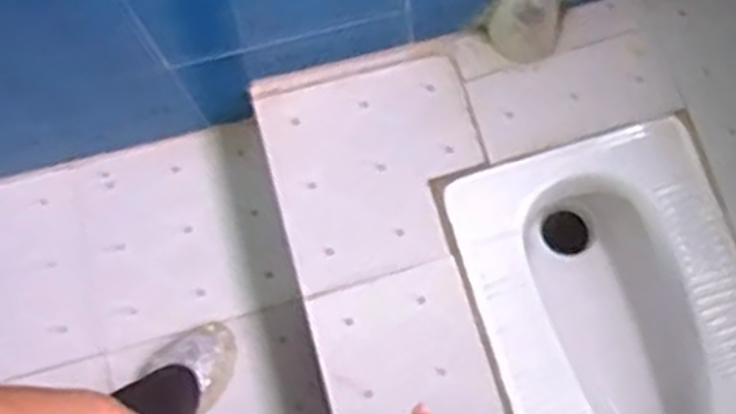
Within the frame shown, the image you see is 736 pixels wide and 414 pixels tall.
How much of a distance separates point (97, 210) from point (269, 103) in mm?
341

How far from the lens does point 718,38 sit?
1.38m

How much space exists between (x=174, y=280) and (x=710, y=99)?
86.1 cm

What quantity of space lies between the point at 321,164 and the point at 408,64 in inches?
7.91

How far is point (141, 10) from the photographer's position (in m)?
1.20

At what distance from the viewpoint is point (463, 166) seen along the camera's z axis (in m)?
1.35

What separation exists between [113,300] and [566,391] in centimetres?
70.8

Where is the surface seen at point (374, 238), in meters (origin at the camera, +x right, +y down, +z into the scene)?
(0.010, 0.044, 1.325)

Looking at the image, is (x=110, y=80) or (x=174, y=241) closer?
(x=110, y=80)

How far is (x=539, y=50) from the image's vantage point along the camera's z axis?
54.60 inches

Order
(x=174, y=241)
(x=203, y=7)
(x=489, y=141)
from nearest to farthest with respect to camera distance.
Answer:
(x=203, y=7), (x=489, y=141), (x=174, y=241)

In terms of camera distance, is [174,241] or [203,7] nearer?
[203,7]

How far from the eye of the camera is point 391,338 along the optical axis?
1.28m

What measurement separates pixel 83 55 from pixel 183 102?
201mm

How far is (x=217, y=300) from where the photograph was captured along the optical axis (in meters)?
1.47

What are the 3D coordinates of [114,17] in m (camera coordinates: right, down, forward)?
(-0.304, -0.230, 1.177)

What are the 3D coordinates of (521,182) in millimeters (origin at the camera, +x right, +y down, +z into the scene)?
(222, -36, 1335)

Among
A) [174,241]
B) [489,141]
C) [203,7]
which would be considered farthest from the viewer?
[174,241]

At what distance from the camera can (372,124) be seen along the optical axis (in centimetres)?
137.3

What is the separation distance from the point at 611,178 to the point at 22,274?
2.991 ft

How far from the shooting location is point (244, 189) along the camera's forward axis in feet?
4.89

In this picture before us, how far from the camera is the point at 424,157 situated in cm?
135.4
